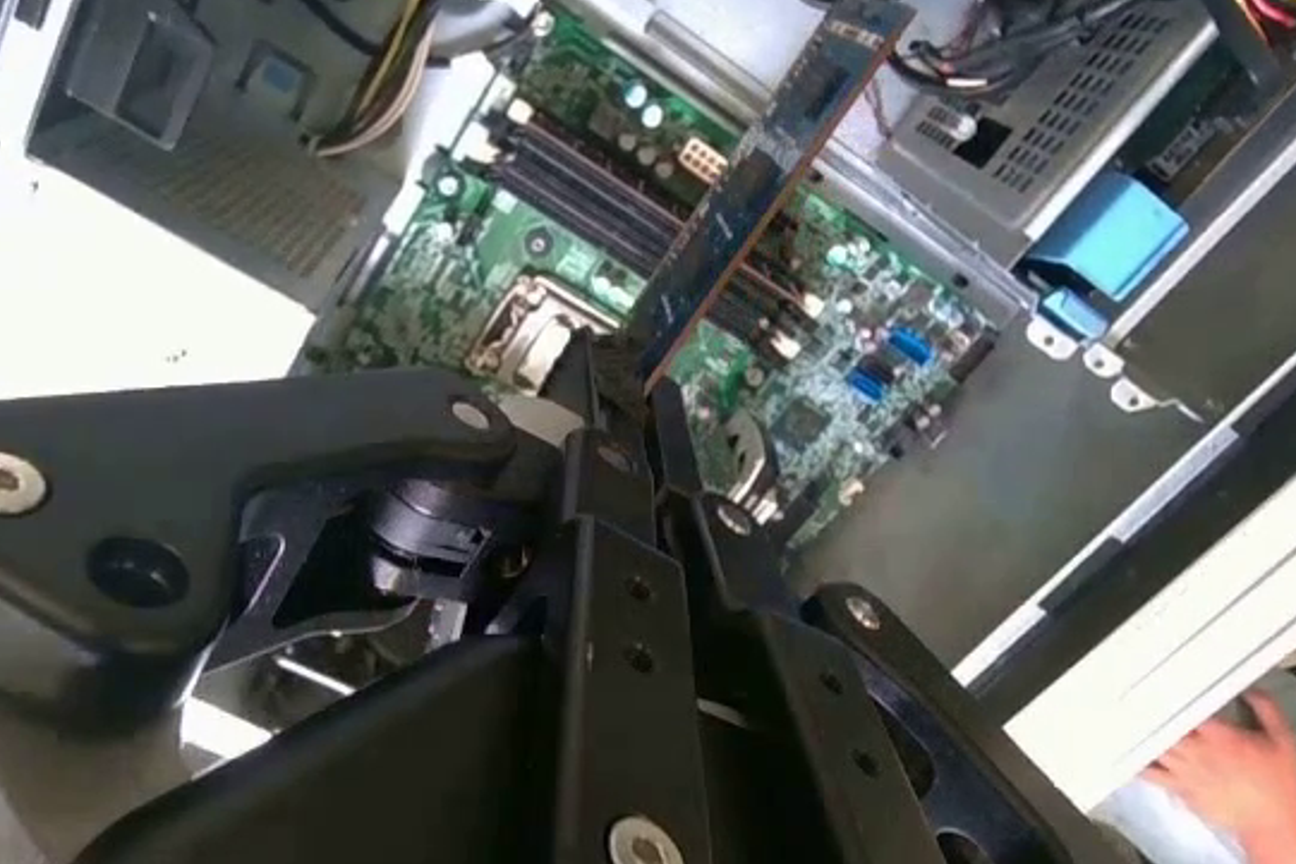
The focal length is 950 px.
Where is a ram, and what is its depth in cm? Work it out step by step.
Location: (762, 183)
Edge pixels: (636, 355), (881, 0)
Apparent size = √((881 − 636)² + (355 − 0)²) = 431 px
Physical size ≈ 6.6 cm
Distance = focal length × physical size / apparent size = 950 × 6.6 / 431 = 14.5 cm
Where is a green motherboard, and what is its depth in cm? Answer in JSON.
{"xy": [549, 228], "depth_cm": 39.6}
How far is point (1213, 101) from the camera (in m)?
0.239
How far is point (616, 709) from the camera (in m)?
0.075
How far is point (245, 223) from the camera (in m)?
0.281
